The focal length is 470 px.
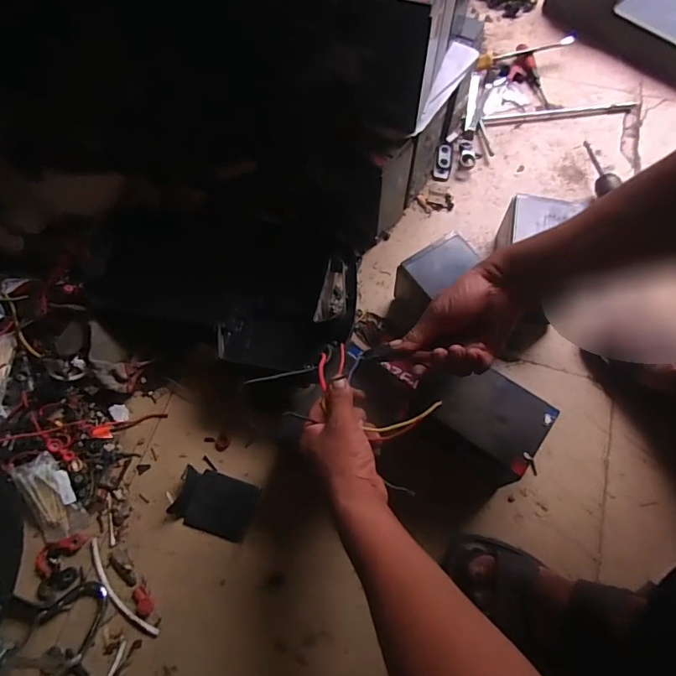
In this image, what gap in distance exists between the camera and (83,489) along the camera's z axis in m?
0.617

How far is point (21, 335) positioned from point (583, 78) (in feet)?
3.533

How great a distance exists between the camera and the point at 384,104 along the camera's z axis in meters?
0.606

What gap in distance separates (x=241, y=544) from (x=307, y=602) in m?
0.106

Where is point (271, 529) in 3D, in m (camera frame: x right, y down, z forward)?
(-0.085, 0.243, 0.596)

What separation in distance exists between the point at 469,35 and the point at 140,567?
872 millimetres

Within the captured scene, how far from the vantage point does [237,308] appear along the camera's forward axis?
67.9 centimetres

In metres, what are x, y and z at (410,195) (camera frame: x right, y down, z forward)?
(0.123, -0.241, 0.797)

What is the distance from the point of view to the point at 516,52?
89.4 centimetres

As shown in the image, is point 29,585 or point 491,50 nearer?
point 29,585

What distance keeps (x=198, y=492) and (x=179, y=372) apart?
17.0cm

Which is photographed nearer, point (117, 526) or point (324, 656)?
point (324, 656)

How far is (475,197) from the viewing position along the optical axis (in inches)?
31.15

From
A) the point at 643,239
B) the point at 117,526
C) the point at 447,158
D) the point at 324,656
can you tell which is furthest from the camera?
the point at 447,158

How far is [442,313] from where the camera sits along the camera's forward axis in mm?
496

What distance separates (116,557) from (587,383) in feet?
2.197

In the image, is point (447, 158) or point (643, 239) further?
point (447, 158)

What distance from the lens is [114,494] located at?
2.035ft

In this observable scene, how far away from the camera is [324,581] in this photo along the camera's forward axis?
57.6 cm

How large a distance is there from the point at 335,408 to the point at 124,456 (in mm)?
347

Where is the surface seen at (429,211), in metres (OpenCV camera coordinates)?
(0.153, -0.212, 0.787)

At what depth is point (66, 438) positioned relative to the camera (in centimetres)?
63.3

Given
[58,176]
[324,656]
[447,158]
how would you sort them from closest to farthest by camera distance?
1. [324,656]
2. [58,176]
3. [447,158]
